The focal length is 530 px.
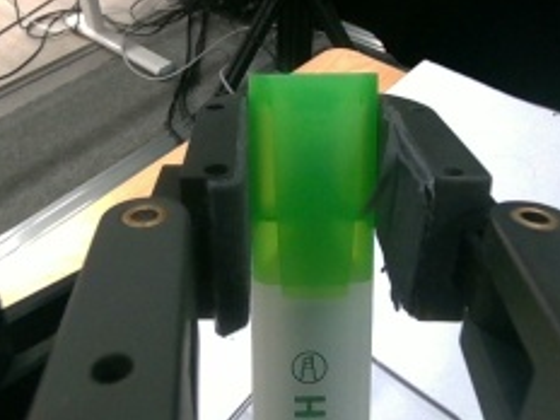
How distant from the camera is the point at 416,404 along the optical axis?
0.611 feet

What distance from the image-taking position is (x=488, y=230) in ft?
0.255

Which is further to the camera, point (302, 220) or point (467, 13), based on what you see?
point (467, 13)

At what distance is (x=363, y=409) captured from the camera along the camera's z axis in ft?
0.328

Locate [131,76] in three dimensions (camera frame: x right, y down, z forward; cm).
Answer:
(-47.2, -42.7, 164.5)

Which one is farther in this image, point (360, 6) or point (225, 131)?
point (360, 6)

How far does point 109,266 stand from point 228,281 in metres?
0.021

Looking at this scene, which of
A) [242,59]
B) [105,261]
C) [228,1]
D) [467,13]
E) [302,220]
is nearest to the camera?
[105,261]

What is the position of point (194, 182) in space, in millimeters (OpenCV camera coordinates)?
(-13, -4, 80)

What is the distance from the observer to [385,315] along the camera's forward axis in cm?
30.7

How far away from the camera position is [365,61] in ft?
1.724

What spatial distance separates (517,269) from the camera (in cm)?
6.9

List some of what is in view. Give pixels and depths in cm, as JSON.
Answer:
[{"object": "highlighter", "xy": [310, 298], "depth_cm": 9.1}]

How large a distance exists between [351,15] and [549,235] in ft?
4.618

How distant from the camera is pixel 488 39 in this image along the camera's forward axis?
1.151m

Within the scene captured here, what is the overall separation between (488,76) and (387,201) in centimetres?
123.8

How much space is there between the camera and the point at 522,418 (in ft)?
0.220
